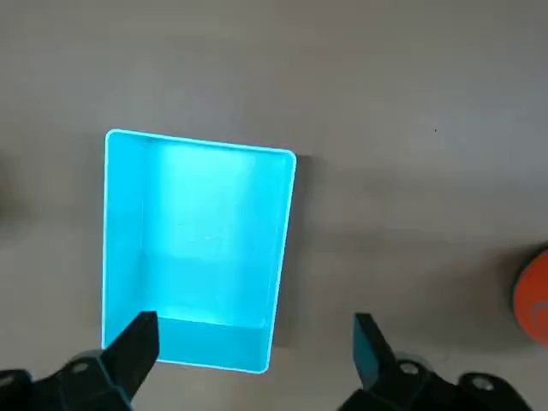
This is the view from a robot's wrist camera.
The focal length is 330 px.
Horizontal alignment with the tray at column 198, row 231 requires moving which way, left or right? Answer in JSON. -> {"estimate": "left"}
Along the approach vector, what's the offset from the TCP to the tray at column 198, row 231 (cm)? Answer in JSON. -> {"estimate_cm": 37.9}
